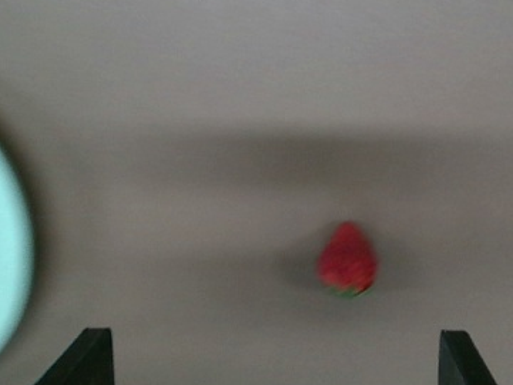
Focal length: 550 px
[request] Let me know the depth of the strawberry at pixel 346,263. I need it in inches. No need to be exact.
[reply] 11 in
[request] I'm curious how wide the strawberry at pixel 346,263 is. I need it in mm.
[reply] 29 mm
